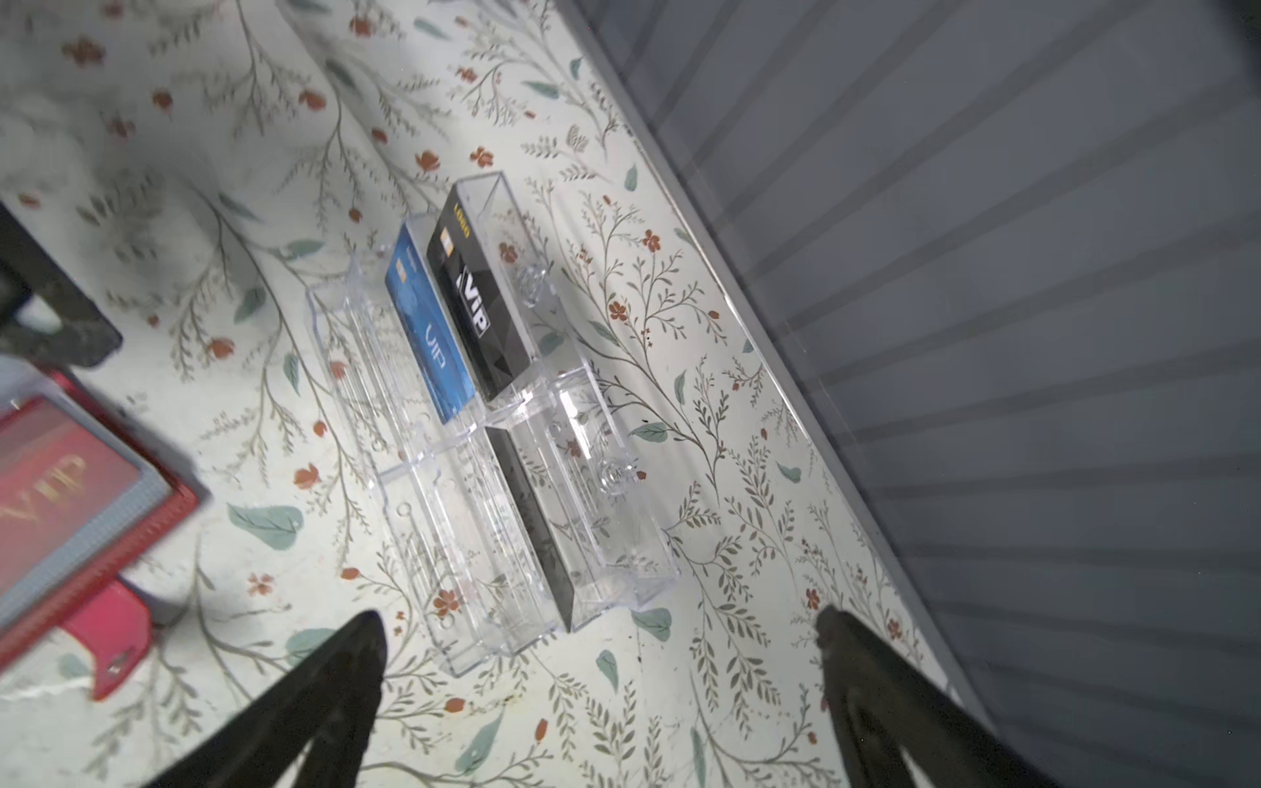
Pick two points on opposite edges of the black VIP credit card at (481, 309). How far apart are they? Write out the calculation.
True size ≈ 8.6 cm
Opposite edges: (441, 212), (511, 382)
Apparent size = √((511 − 441)² + (382 − 212)²) = 184 px
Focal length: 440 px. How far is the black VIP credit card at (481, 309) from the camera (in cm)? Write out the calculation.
Depth = focal length × true size ÷ apparent size = 440 × 8.6 ÷ 184 = 20.6 cm
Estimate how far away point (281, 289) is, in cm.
25.0
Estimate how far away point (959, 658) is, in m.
0.416
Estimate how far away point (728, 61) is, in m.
0.352
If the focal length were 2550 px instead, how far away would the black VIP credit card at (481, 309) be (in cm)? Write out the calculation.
Depth = focal length × true size ÷ apparent size = 2550 × 8.6 ÷ 184 = 119.2 cm
